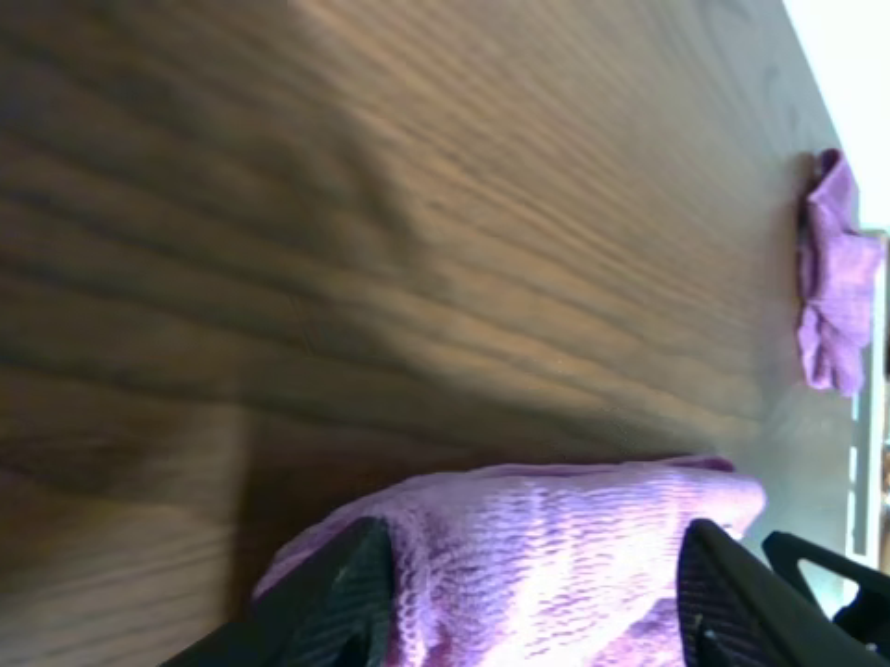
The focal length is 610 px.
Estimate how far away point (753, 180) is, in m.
0.418
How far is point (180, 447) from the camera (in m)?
0.110
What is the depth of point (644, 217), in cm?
27.2
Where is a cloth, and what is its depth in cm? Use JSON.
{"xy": [840, 258], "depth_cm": 52.4}
